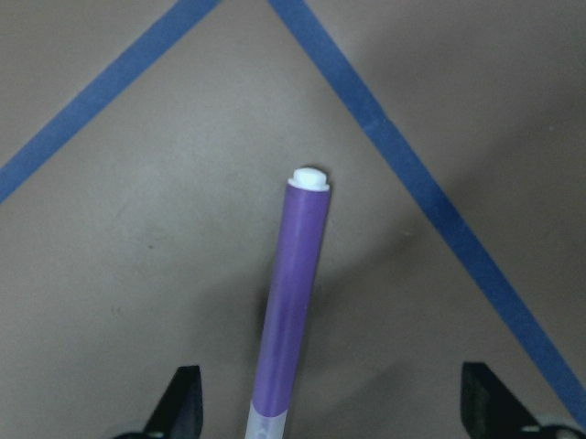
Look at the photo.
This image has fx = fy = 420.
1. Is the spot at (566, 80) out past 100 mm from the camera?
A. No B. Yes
B. Yes
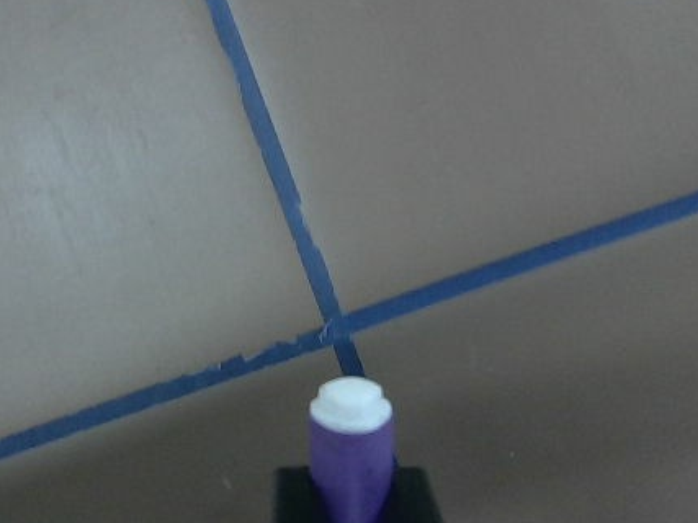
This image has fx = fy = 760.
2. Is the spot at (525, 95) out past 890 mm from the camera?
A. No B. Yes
A. No
